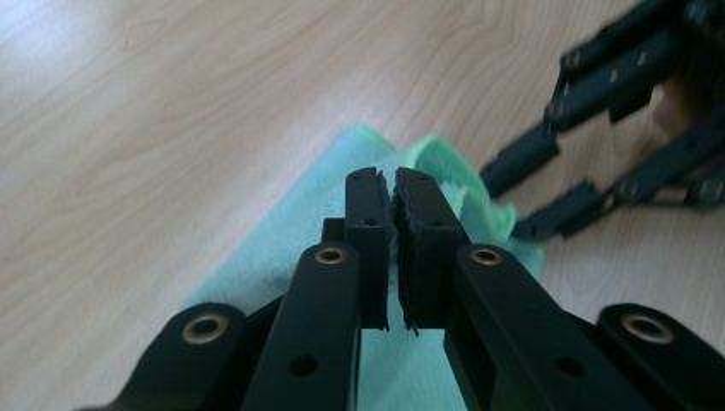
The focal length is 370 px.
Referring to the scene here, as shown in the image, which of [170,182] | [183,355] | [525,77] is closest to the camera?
[183,355]

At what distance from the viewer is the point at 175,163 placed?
19.1cm

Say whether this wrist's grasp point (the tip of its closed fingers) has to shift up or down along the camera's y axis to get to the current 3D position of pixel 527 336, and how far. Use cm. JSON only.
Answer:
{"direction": "down", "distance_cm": 1.7}

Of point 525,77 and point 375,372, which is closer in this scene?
point 375,372

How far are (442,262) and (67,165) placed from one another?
197 mm

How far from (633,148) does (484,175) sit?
13.2cm

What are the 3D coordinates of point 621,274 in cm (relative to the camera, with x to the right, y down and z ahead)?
(14.2, 3.8, 20.1)

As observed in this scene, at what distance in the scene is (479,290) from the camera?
6.6 cm

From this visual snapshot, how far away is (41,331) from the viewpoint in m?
0.156

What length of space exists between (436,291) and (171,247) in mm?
141

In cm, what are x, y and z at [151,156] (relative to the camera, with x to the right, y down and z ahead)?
(-10.9, -2.5, 19.1)

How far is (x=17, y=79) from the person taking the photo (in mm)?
199

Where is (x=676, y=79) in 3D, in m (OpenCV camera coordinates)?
(0.134, -0.054, 0.157)

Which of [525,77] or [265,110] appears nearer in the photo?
[265,110]

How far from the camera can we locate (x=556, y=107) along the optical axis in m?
0.161

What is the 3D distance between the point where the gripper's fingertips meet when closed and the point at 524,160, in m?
0.088

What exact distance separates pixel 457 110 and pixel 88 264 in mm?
211

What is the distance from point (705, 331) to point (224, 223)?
0.256 meters

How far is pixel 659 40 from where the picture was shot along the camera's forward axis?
0.144 metres

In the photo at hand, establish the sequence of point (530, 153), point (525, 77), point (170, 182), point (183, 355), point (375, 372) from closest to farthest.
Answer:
1. point (183, 355)
2. point (375, 372)
3. point (530, 153)
4. point (170, 182)
5. point (525, 77)

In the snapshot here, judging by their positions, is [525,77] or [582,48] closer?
[582,48]

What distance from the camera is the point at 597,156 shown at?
0.229 metres

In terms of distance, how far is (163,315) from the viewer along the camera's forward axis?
16.4 cm

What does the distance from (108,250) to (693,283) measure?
0.304m

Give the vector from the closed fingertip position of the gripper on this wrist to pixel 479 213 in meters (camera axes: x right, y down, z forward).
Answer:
(0.035, 0.001, 0.031)

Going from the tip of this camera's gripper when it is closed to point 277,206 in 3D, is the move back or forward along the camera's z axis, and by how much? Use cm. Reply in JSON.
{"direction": "forward", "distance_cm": 7.6}

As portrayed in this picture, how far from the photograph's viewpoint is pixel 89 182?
18.2 cm
